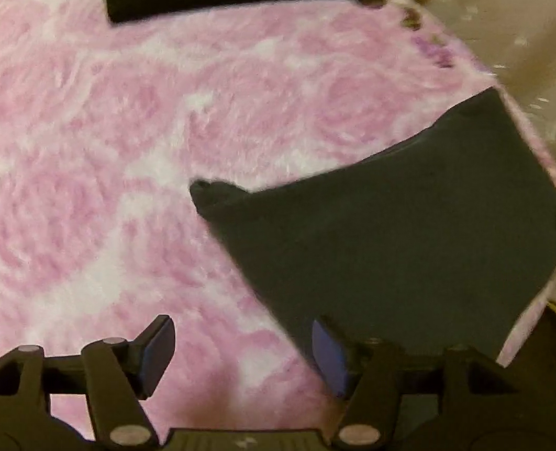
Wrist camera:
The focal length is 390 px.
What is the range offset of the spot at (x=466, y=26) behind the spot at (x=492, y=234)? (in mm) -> Approximately 635 millimetres
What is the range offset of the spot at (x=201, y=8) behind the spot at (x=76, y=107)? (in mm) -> Approximately 68 millimetres
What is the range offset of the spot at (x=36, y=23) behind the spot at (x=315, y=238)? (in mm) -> Approximately 79 millimetres
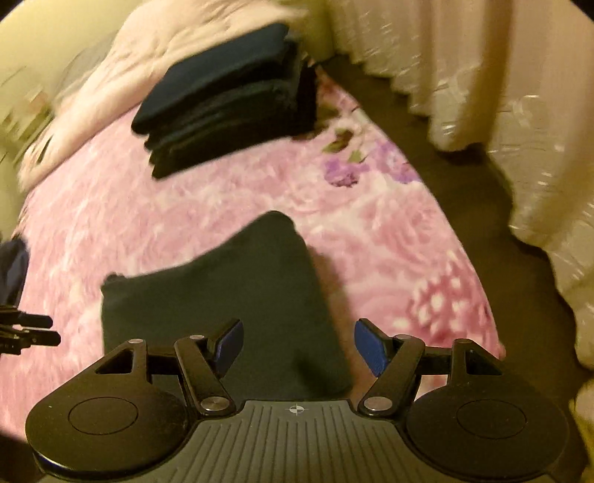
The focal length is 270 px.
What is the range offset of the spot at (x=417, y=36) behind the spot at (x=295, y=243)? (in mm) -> Approximately 455 millimetres
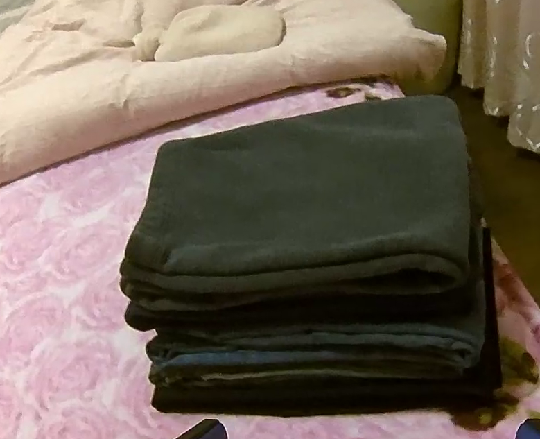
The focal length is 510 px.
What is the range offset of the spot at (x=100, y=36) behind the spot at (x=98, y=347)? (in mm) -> Approximately 476 millimetres
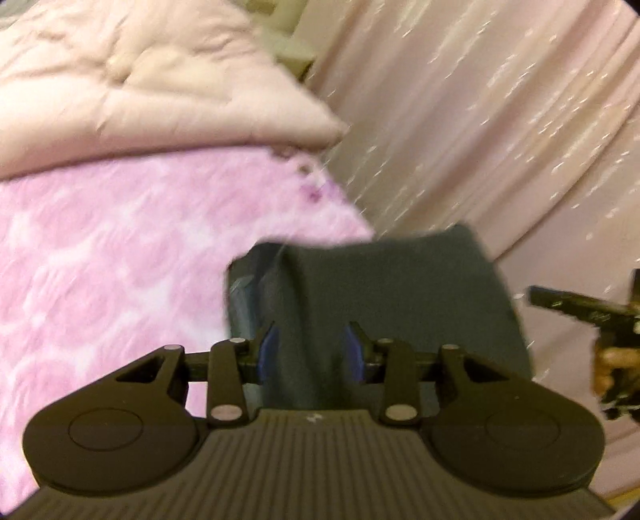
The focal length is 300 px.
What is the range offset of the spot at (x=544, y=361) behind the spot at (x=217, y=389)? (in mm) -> Approximately 668 millimetres
